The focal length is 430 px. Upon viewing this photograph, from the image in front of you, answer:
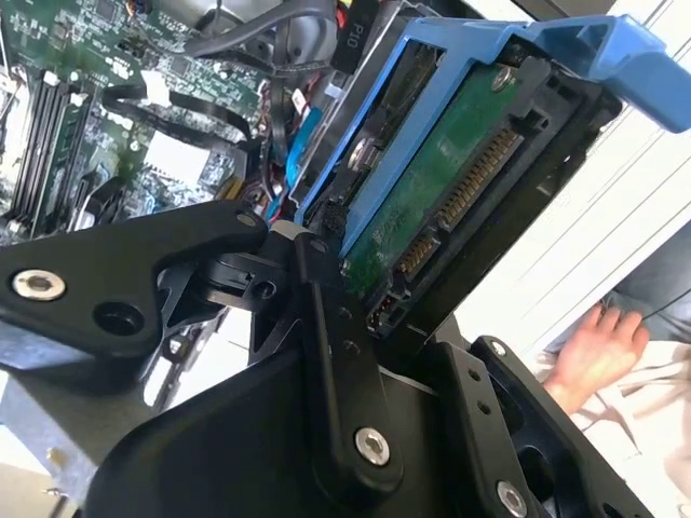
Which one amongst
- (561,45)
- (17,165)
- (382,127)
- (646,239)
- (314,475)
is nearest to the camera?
(314,475)

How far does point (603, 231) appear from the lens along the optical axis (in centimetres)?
42.2

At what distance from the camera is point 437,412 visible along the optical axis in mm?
89

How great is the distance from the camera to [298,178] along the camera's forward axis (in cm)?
26.1

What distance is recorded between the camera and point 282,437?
0.066m

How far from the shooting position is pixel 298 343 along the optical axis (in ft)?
0.288

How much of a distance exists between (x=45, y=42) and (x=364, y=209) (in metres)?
0.325

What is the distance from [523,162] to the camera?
0.280 feet

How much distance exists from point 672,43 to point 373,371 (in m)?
0.409

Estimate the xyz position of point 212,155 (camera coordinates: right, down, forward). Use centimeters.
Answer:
(-11.1, -8.6, 35.6)

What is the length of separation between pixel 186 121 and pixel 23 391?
1.052 feet

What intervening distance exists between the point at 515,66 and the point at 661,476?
70.8 cm

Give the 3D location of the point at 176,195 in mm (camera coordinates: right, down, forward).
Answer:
(-148, -55, 375)

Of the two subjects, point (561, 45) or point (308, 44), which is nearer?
point (561, 45)

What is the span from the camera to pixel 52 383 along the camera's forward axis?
0.206 ft

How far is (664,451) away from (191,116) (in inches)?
29.07

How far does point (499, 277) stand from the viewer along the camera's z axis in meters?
0.448

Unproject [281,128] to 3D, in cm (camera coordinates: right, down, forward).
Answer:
(-3.6, -7.4, 24.5)

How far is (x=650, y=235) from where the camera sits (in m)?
0.426

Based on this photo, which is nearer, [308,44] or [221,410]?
[221,410]

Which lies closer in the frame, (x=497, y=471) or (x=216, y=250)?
(x=497, y=471)

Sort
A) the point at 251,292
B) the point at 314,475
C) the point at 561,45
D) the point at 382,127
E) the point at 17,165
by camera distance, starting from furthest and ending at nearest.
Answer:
1. the point at 17,165
2. the point at 382,127
3. the point at 251,292
4. the point at 561,45
5. the point at 314,475

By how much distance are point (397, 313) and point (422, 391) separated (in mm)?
19
